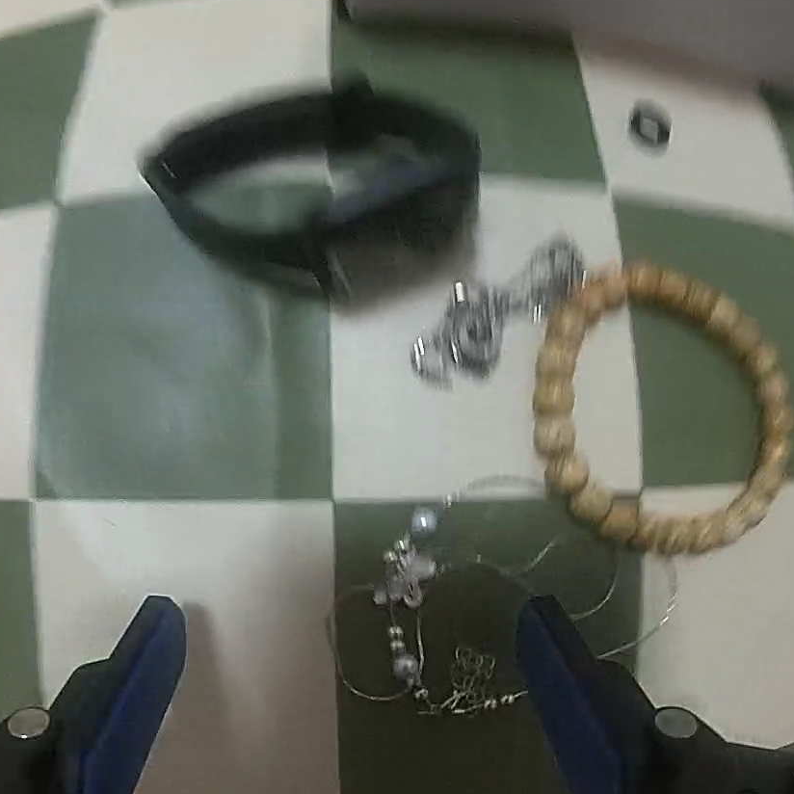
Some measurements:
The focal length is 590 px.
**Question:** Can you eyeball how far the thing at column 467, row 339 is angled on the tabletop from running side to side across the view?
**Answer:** roughly 44 deg

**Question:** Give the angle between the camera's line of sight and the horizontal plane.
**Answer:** roughly 79 deg

